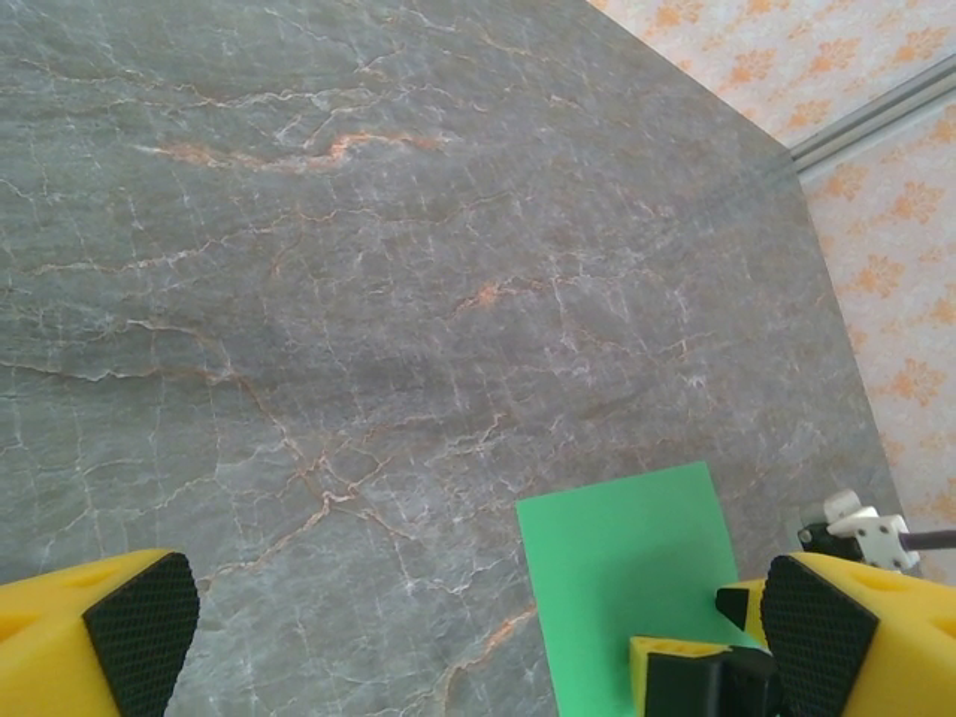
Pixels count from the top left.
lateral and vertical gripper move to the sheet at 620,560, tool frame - right: 8 centimeters, down: 18 centimeters
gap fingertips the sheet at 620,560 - 27 centimeters
